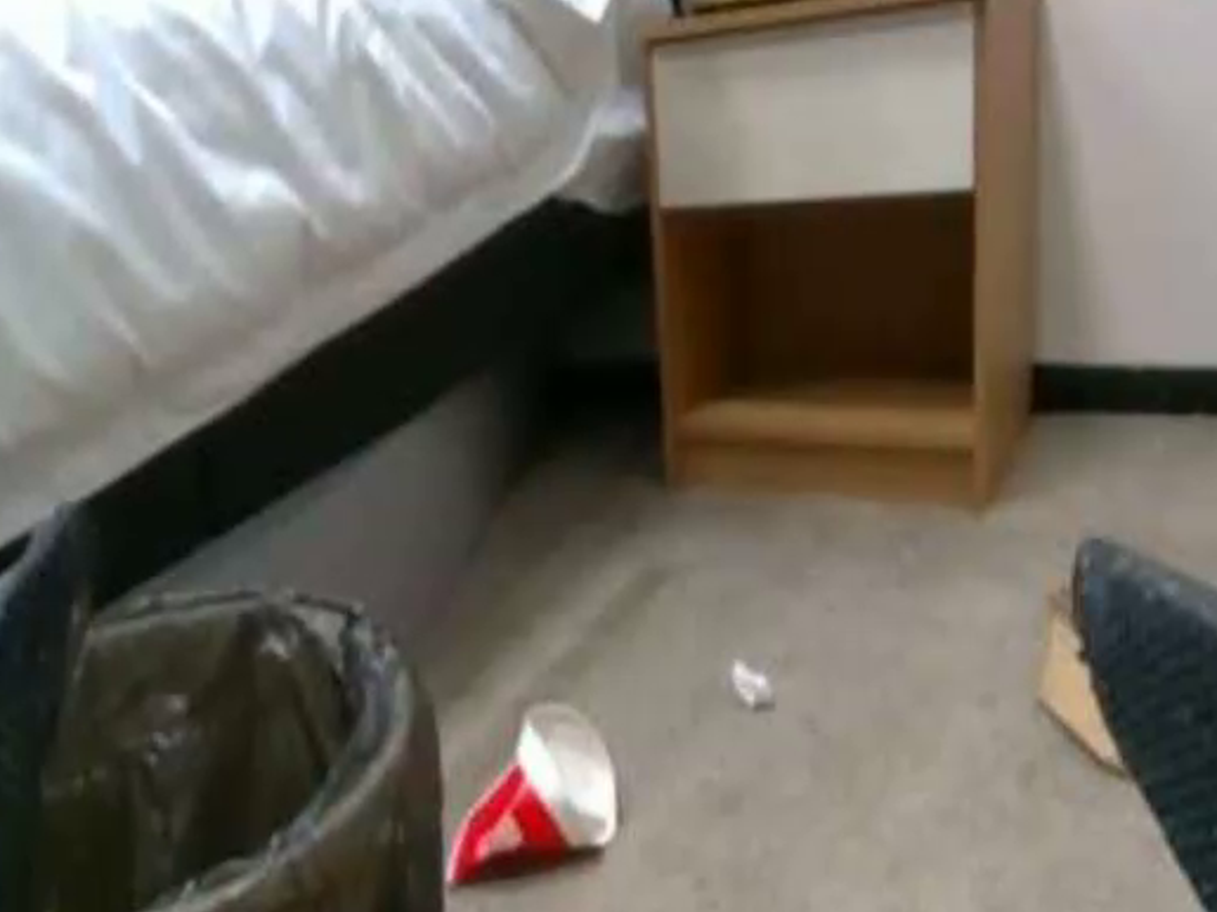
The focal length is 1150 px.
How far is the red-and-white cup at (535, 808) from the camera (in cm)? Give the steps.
Physical span ~ 9.0 cm
Edge pixels: (493, 784), (601, 847)
Span in pixels = sqrt((601 - 493)**2 + (847 - 784)**2) = 125 px
Depth = focal length * physical span / span in pixels = 1150 * 9.0 / 125 = 82.8 cm
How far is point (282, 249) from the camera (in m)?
0.895
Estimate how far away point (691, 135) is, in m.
1.290
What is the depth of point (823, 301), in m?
1.502
